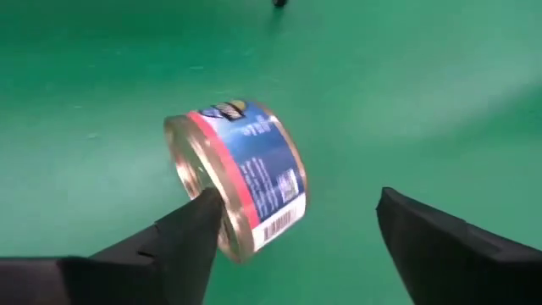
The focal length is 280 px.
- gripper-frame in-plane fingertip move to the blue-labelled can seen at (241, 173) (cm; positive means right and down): -2.3, -0.9
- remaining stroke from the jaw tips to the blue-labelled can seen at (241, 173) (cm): 0.9
